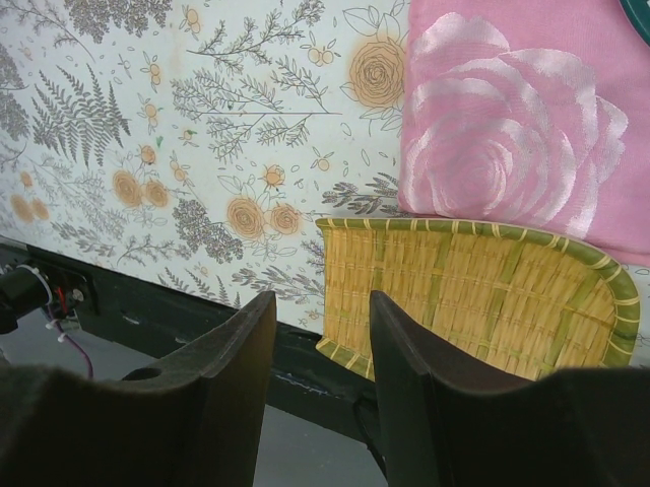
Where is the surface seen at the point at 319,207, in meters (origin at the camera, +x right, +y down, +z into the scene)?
(-0.005, -0.033, 0.327)

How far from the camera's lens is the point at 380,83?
26.5 cm

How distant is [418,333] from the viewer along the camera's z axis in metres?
0.10

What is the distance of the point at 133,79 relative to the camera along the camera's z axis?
13.76 inches

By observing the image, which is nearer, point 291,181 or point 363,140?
point 363,140

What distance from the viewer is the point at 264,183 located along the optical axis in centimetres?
33.9

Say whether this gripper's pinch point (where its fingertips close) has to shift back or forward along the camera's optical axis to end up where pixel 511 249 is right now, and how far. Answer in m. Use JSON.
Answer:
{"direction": "forward", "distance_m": 0.105}

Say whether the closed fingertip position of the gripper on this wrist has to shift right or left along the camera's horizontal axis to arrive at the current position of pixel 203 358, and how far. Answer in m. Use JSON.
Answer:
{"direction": "left", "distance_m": 0.024}

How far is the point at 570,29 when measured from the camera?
204mm

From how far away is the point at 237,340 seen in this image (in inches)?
3.73

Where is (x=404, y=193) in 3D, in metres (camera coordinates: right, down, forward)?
(0.052, -0.036, 0.261)

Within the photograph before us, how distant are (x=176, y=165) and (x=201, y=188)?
0.03 meters

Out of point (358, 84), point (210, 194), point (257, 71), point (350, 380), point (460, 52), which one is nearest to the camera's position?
point (460, 52)

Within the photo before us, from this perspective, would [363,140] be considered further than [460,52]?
Yes

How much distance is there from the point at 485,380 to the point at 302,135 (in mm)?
265

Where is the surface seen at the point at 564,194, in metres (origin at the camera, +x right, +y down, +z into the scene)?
(0.140, -0.032, 0.233)

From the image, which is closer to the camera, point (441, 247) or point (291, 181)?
point (441, 247)

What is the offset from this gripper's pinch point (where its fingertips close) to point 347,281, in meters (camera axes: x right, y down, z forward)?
(0.019, 0.007, 0.168)

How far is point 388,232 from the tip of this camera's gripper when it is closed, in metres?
0.14

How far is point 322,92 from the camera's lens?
0.28 meters

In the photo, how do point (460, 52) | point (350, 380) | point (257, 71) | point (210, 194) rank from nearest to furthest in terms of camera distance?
point (460, 52) → point (257, 71) → point (210, 194) → point (350, 380)

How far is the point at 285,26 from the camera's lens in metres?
0.28

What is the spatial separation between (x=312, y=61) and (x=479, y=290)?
0.20 m

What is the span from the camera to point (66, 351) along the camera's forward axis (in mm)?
648

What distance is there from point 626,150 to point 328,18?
0.20 meters

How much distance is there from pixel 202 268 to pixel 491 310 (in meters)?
0.28

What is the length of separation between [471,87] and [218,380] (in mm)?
224
